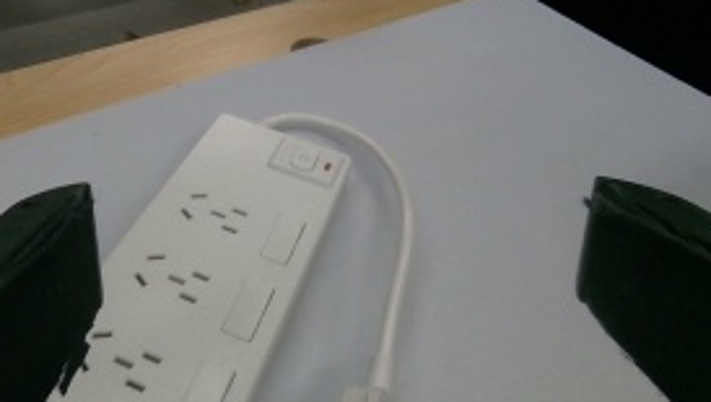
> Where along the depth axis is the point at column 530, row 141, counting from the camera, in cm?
42.2 centimeters
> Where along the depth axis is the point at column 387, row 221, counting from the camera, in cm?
33.7 centimeters
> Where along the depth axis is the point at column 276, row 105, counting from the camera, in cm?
39.1 centimeters
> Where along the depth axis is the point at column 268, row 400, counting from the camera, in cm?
24.8 centimeters
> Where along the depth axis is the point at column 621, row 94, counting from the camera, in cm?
49.5 centimeters
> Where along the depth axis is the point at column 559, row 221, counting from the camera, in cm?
36.9 centimeters
